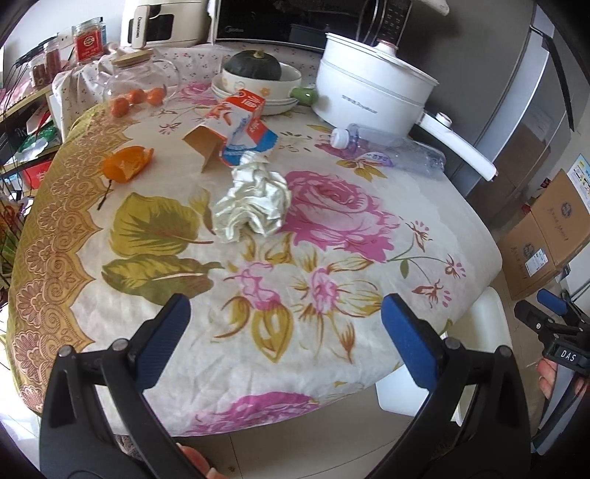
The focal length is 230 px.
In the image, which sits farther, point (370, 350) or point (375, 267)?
point (375, 267)

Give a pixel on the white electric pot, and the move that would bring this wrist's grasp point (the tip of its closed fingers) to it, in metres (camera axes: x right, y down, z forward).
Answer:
[372, 96], offset (0.141, -0.252, 0.166)

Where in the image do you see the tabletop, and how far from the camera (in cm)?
(424, 236), 26.9 cm

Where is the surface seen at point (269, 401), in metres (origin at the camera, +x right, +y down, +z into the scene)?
(-0.012, 0.127, 0.135)

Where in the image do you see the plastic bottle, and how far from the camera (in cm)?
[387,149], 31.3 cm

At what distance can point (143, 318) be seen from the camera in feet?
0.495

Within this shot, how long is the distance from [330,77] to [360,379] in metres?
0.427

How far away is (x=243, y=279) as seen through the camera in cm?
19.3

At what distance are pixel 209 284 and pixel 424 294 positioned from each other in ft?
0.737

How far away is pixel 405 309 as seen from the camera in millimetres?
91

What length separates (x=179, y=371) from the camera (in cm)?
13.5

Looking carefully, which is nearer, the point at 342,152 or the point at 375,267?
the point at 375,267

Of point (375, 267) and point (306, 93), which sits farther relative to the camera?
point (306, 93)

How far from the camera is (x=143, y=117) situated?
1.054 ft

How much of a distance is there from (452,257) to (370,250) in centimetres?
14.7

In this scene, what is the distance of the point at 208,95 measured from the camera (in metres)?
0.401

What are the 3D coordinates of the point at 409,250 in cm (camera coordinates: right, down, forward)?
(15.2, 2.3, 24.8)

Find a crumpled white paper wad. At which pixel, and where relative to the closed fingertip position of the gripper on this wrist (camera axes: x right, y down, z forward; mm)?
(254, 201), offset (-27, -62, 71)

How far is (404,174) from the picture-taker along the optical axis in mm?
355

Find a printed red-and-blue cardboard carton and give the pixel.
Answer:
[245, 127]

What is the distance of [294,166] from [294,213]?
8.3cm

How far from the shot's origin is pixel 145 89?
37.9 cm
